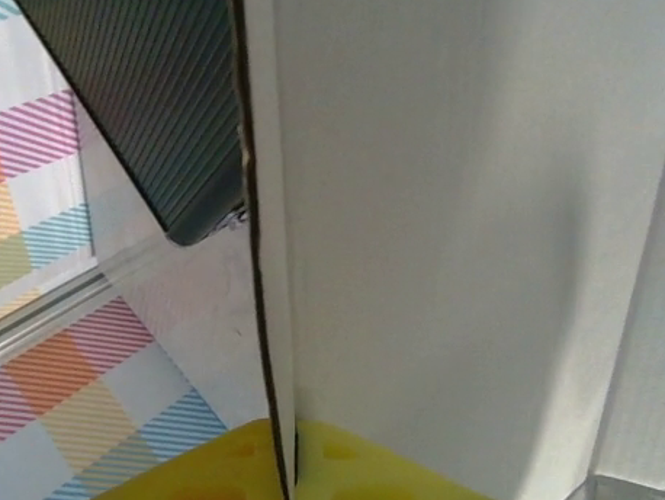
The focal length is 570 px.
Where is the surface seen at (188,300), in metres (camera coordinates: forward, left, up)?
(0.554, 0.143, -0.049)

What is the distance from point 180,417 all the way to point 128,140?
50.4 cm

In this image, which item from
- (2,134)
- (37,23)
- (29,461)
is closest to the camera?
(37,23)

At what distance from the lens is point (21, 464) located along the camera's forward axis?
63.9 centimetres

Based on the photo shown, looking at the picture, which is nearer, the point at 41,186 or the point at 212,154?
the point at 212,154

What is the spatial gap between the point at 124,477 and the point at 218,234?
397mm

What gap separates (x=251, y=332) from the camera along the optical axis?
47.8 centimetres

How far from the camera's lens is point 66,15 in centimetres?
28.5

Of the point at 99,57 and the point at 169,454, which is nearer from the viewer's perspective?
the point at 99,57

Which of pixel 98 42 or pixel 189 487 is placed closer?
pixel 189 487

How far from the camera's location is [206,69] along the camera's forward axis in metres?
0.221

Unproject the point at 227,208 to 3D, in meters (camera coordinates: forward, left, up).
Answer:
(0.282, 0.053, 0.021)

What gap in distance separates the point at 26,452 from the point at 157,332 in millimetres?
207

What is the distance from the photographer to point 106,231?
63.7 centimetres

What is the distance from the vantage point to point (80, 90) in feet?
1.050

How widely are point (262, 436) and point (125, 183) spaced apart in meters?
0.484

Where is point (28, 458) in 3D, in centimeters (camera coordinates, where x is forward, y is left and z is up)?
(64.5, 35.9, -24.7)

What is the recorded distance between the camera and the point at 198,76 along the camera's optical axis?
22.8cm

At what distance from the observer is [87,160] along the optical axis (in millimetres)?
564

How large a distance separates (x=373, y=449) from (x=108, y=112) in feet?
0.932

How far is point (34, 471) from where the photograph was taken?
63.9 cm

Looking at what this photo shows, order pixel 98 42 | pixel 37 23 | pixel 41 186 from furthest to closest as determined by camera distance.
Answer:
pixel 41 186 > pixel 37 23 > pixel 98 42

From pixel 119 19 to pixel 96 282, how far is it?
0.580 m
